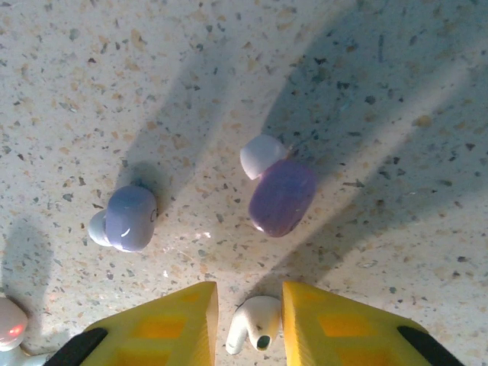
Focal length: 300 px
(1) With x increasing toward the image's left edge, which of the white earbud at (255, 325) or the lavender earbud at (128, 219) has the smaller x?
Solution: The white earbud.
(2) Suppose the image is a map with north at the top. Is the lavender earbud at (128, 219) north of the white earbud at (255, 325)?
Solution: Yes.
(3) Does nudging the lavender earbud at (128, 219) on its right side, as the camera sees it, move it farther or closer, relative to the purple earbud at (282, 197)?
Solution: Farther.
